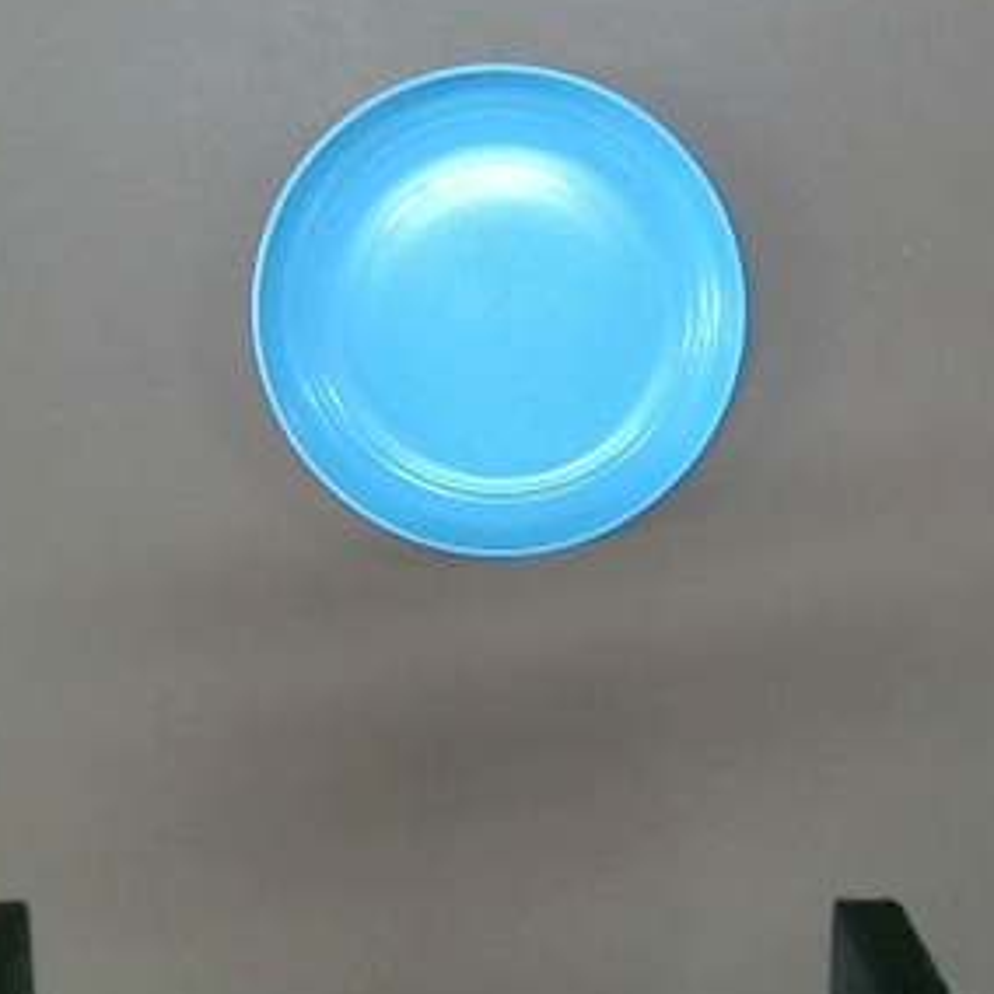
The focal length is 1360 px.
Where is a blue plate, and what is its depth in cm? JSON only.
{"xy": [498, 278], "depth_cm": 55.9}
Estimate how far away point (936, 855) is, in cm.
60.7
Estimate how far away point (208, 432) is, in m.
0.574
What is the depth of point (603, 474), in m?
0.564
